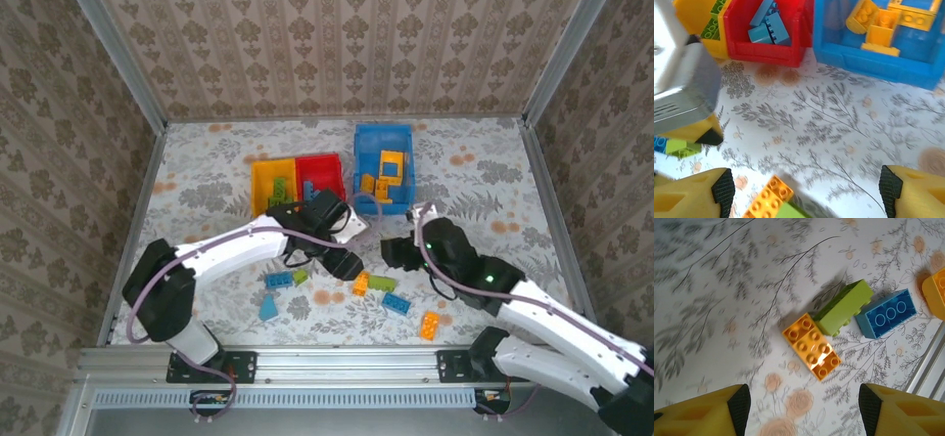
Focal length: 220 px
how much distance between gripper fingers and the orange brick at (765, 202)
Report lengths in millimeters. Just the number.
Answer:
181
